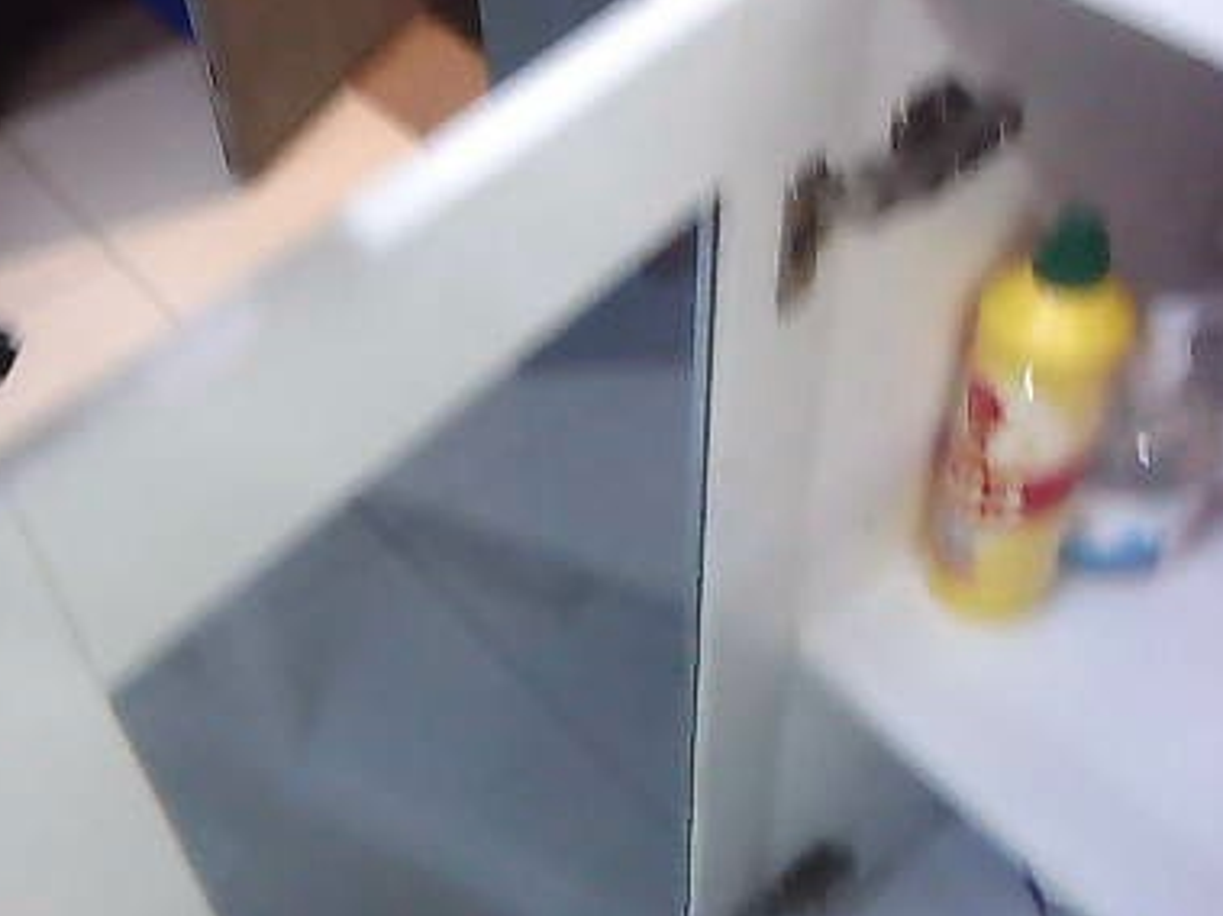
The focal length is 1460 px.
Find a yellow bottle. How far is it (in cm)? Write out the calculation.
Position in the image: (1053, 324)
Endpoints: (957, 388), (1095, 433)
Size in pixels = √((1095 - 957)² + (433 - 388)²) = 145 px
Physical size ≈ 5.9 cm
Distance from the camera = focal length · physical size / size in pixels = 1460 · 5.9 / 145 = 59.4 cm
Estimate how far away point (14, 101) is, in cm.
206.4
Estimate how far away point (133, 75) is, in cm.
207.8
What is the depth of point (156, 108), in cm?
202.2
